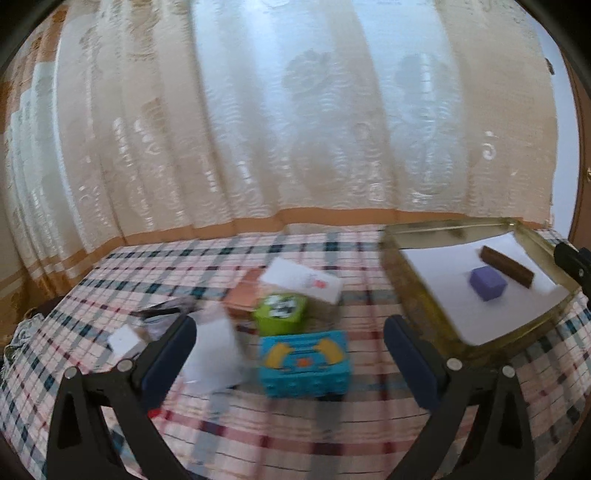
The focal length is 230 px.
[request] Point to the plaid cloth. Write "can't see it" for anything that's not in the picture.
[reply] (x=258, y=435)
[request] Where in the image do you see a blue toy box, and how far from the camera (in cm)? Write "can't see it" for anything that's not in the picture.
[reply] (x=304, y=363), 14.1 cm
